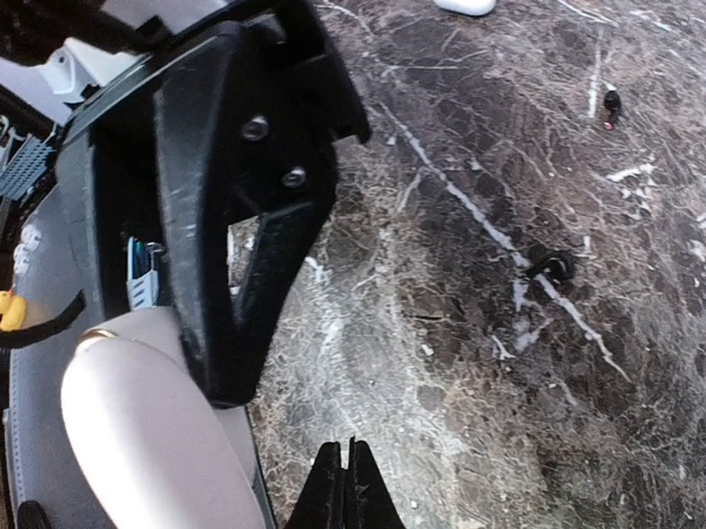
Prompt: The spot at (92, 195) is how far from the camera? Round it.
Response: Roughly 3 inches from the viewpoint.

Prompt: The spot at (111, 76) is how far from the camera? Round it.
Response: Roughly 4 inches from the viewpoint.

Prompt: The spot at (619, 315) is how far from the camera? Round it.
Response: Roughly 7 inches from the viewpoint.

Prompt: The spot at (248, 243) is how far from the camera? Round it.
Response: Roughly 12 inches from the viewpoint.

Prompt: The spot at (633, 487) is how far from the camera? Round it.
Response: Roughly 6 inches from the viewpoint.

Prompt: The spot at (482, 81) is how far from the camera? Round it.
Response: Roughly 11 inches from the viewpoint.

